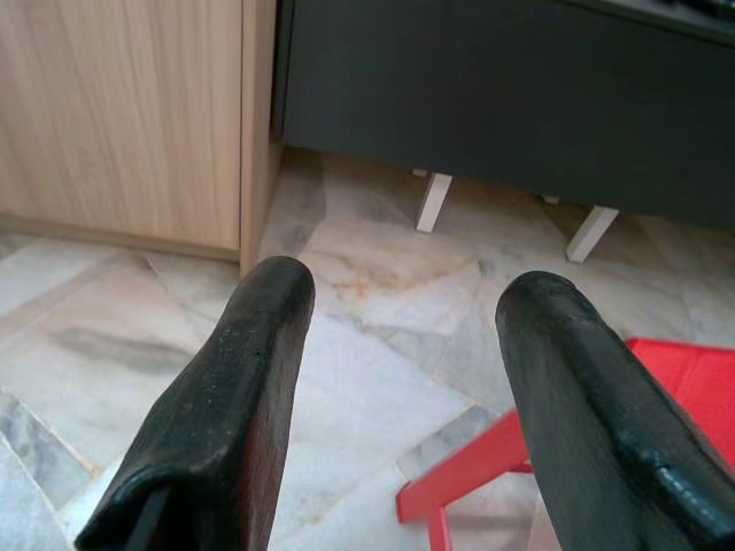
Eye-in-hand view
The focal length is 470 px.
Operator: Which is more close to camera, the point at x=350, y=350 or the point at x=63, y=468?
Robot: The point at x=63, y=468
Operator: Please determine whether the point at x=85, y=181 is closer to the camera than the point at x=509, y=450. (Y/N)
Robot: N
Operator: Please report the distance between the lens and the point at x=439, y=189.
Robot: 104.3 cm
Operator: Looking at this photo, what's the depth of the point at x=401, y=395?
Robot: 80.6 cm
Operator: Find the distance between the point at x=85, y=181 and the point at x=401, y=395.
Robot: 62.1 cm
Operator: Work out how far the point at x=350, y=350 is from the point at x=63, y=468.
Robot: 45.6 cm
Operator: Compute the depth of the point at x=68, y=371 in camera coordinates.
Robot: 71.1 cm
